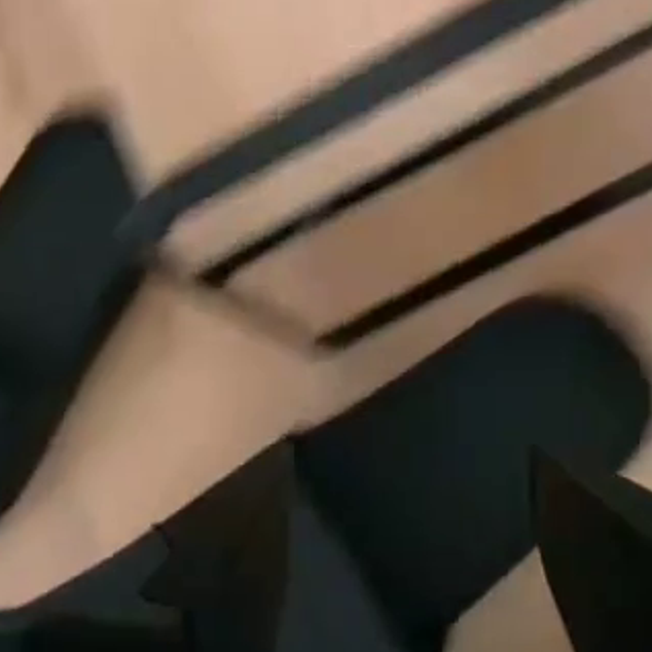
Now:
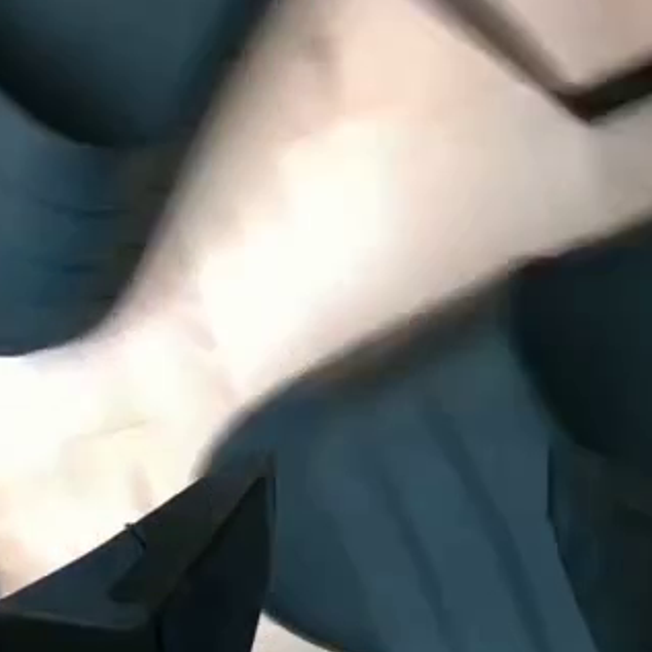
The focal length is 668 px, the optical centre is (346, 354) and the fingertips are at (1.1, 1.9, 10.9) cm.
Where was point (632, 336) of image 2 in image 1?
[363, 463]
